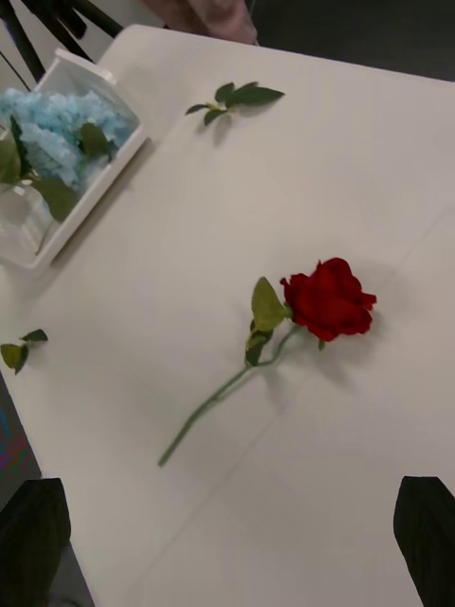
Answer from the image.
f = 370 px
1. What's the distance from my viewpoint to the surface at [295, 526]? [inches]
13.8 inches
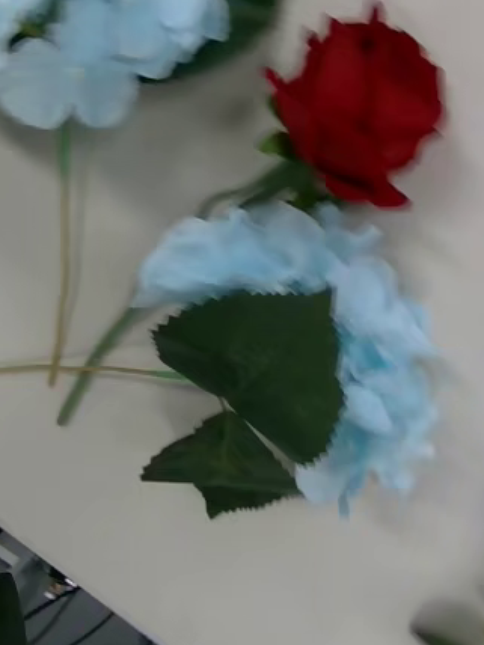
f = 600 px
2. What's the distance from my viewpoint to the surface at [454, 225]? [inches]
11.0 inches
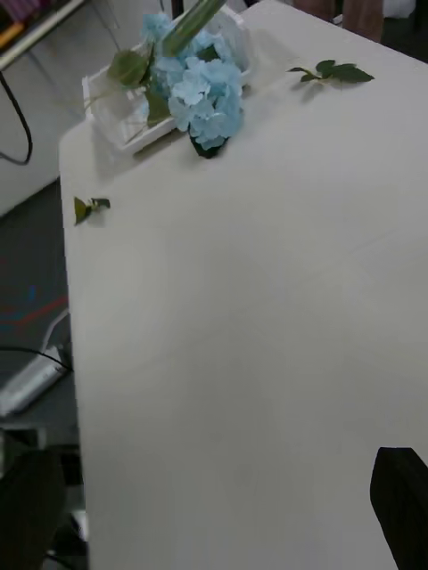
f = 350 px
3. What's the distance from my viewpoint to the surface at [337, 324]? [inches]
15.9 inches
